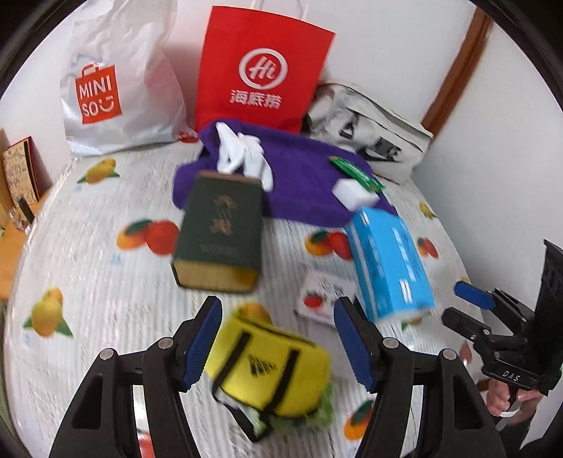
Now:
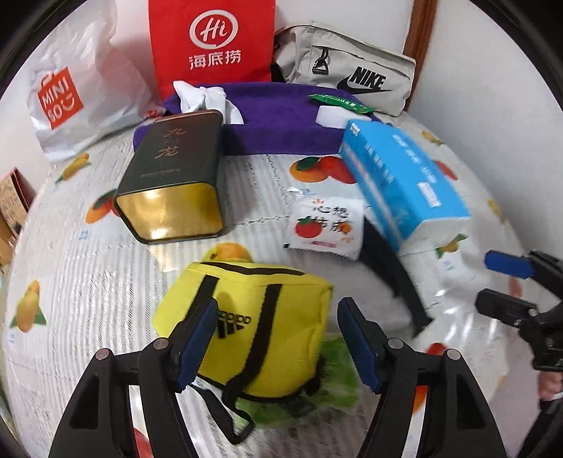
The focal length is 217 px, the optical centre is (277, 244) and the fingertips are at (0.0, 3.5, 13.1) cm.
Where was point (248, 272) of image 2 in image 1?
[274, 334]
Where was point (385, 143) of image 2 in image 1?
[385, 238]
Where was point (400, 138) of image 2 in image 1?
[398, 232]
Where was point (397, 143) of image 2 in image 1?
[394, 238]
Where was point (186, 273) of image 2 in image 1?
[226, 325]
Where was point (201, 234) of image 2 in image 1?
[231, 290]
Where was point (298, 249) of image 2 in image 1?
[304, 317]
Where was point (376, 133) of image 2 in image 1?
[380, 226]
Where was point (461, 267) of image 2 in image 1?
[420, 338]
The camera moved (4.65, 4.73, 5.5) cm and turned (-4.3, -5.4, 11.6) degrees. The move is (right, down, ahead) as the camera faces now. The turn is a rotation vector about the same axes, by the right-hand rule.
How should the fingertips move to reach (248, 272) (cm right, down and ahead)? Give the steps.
Same point in image 1: (274, 334)
Lens distortion: small
With the camera's turn undone = (274, 334) rotated by (4.3, 5.4, -11.6) degrees = (310, 313)
Disparity in x = 310 - 248 = 62 px
Pixels from centre = 310 - 277 = 33 px
Depth = (focal length * move right - pixels from centre * move ahead) / disparity = (217 * 4.65 - 33 * 5.5) / 62 = (1009.05 - 181.5) / 62 = 827.55 / 62 = 13.3 cm
Right of the camera = (x - centre x) * depth / focal length = (248 - 277) * 13.3 / 217 = -1.8 cm
Down from the camera = (y - centre y) * depth / focal length = (272 - 244) * 13.3 / 217 = 1.7 cm
From the fingertips = (right, down, depth) - fingertips = (-1.8, 1.7, 13.3) - (0.0, 3.5, 13.1) = (-1.8, -1.8, 0.2) cm
Between the fingers? maybe
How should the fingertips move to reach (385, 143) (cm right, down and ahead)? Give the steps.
Same point in image 1: (385, 238)
Lens distortion: too large to triangulate
Estimated depth: about 18.5 cm
Right of the camera: about 11.0 cm
Down from the camera: about -10.3 cm
From the fingertips = (right, down, depth) - fingertips = (11.0, -10.3, 18.5) - (0.0, 3.5, 13.1) = (11.0, -13.8, 5.4) cm
Between the fingers? no
